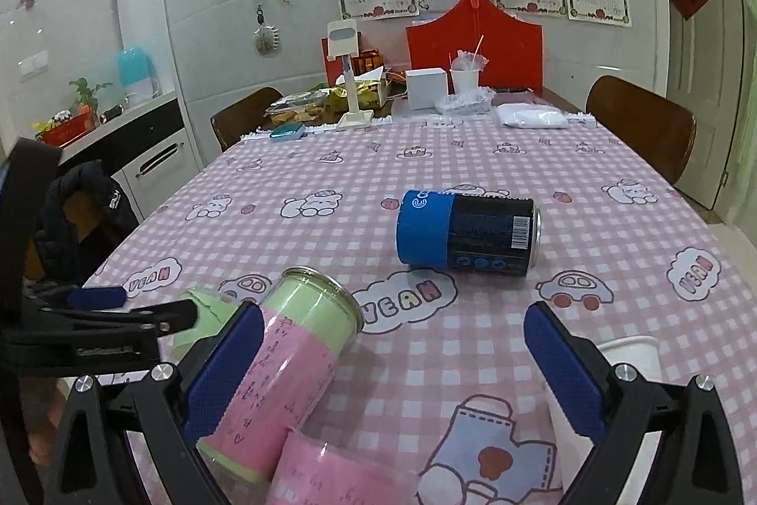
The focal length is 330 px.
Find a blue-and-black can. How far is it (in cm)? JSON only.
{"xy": [442, 230], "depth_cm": 24.6}
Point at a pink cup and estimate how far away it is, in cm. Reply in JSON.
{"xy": [328, 487], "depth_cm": 9.5}
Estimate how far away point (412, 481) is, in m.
0.108
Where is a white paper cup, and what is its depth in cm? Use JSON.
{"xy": [638, 351], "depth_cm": 11.4}
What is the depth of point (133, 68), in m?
1.000
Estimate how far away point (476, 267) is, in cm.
24.7
